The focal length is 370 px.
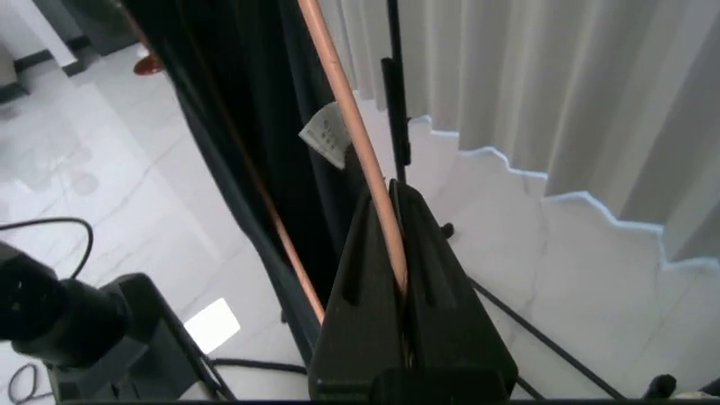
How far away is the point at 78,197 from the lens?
73.89 inches

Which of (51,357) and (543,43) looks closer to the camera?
(51,357)

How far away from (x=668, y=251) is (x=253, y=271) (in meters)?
1.385

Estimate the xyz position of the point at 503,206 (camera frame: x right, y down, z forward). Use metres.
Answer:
(0.552, 0.016, 1.362)

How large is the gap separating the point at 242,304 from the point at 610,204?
1.323 metres

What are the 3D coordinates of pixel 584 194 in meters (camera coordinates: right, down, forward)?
(0.824, -0.029, 1.303)

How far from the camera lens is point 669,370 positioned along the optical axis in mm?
925

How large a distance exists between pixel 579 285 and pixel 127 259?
171.1 cm

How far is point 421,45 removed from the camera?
1515mm

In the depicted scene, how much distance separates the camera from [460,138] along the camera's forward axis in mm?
1551

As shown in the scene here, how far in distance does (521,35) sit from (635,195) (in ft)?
2.043

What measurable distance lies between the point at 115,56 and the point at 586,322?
3.687 m

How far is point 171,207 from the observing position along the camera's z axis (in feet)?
5.522

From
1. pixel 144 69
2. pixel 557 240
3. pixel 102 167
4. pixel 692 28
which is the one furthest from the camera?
pixel 144 69

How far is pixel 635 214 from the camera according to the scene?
1.176 metres

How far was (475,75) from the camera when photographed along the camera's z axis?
4.455 feet

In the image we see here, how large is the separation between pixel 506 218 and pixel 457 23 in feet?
2.423

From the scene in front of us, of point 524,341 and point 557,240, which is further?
point 557,240

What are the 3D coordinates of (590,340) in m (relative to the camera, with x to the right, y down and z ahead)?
(0.655, 0.388, 1.005)

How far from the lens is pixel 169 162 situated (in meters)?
1.915

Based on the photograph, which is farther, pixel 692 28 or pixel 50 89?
pixel 50 89

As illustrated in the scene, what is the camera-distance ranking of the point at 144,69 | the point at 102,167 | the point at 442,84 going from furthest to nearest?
the point at 144,69 → the point at 102,167 → the point at 442,84

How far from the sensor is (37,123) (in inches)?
99.25
